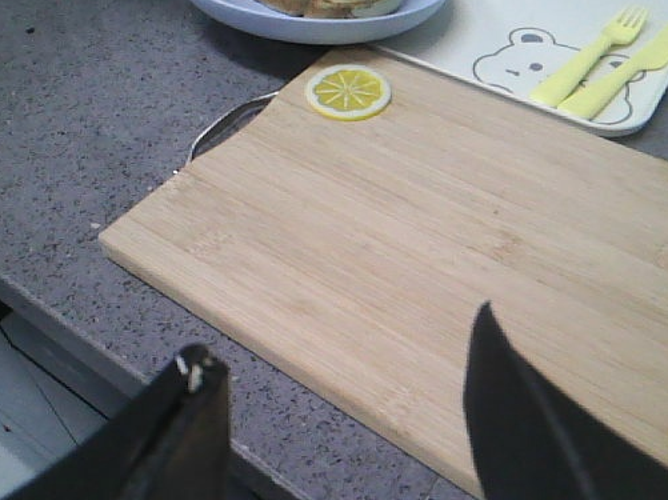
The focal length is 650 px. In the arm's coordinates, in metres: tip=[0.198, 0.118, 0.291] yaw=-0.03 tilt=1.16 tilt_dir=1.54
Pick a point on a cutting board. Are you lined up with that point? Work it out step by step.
Cutting board: at (347, 248)
Going straight down, the gripper lands: below the picture
Offset right in the picture ≈ 0.003 m
Offset up in the picture ≈ 0.176 m
Picture right, in the arm's axes = (cos(yaw), sin(yaw)) = (cos(-0.03), sin(-0.03)) = (1.000, -0.030)
Picture up, in the arm's axes = (-sin(yaw), cos(yaw)) = (0.030, 1.000)
Move = offset right × picture right + offset up × picture up = 0.003 × (1.000, -0.030) + 0.176 × (0.030, 1.000) = (0.008, 0.176) m
Goal = tip + move = (0.198, 0.118) + (0.008, 0.176) = (0.206, 0.294) m
Length of the move = √(0.008² + 0.176²) = 0.176 m
Lined up (within 0.02 m)? 0.176 ≥ 0.02, so no
